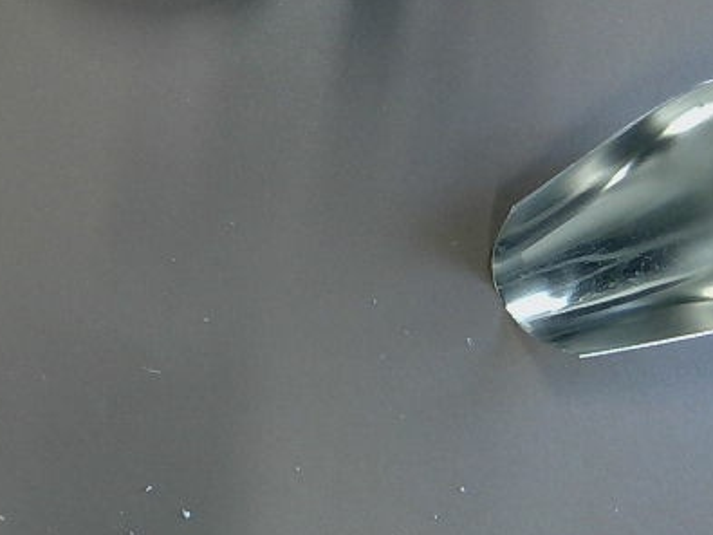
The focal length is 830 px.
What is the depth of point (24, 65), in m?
0.386
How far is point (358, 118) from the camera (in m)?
0.379
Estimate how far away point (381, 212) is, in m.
0.373
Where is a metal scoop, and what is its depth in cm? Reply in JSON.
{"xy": [668, 237], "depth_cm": 34.9}
